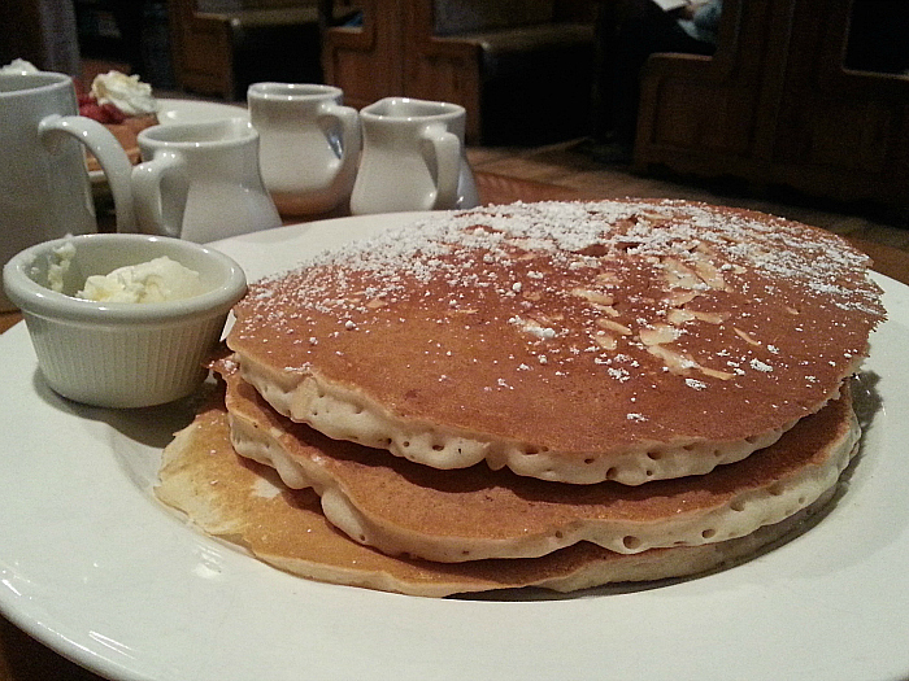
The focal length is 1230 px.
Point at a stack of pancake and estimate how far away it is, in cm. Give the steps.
Location: (536, 398)
Edges: (168, 455), (864, 346)
Apparent size = sqrt((864 - 168)^2 + (455 - 346)^2) = 704 px
Physical size: about 17.2 cm
Depth = focal length * physical size / apparent size = 1230 * 17.2 / 704 = 30.1 cm
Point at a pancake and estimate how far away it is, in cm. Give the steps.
Location: (347, 561)
Edges: (160, 493), (804, 524)
Apparent size = sqrt((804 - 160)^2 + (524 - 493)^2) = 645 px
Physical size: about 15.0 cm
Depth = focal length * physical size / apparent size = 1230 * 15.0 / 645 = 28.6 cm
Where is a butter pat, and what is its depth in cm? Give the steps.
Location: (144, 283)
Edges: (75, 295), (198, 278)
Apparent size = sqrt((198 - 75)^2 + (295 - 278)^2) = 124 px
Physical size: about 3.4 cm
Depth = focal length * physical size / apparent size = 1230 * 3.4 / 124 = 33.7 cm
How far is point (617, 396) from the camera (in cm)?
29.0
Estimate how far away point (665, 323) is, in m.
0.32
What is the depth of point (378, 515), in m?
0.28
